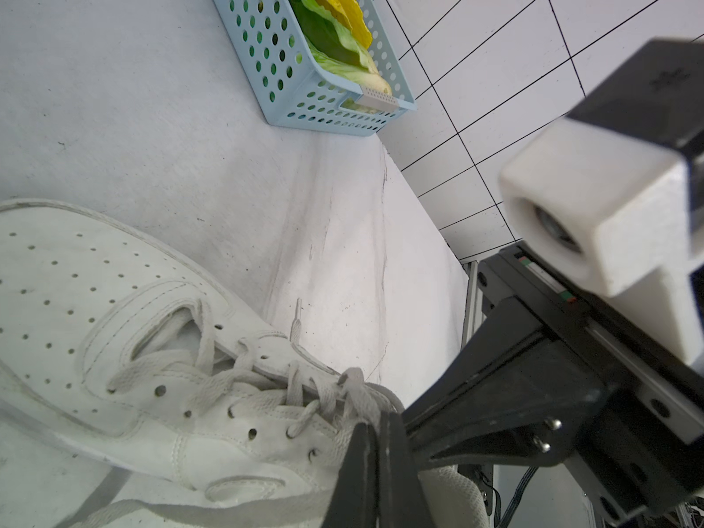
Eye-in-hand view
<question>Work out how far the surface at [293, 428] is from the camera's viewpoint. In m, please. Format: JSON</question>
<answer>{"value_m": 0.115}</answer>
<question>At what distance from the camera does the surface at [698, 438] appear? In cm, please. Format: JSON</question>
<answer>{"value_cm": 8.0}</answer>
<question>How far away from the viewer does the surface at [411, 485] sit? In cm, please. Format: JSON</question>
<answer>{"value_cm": 6.5}</answer>
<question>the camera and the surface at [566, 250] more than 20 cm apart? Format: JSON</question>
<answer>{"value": false}</answer>
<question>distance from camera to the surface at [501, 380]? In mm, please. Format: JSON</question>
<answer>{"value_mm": 106}</answer>
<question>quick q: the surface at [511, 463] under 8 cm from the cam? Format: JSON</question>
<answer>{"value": false}</answer>
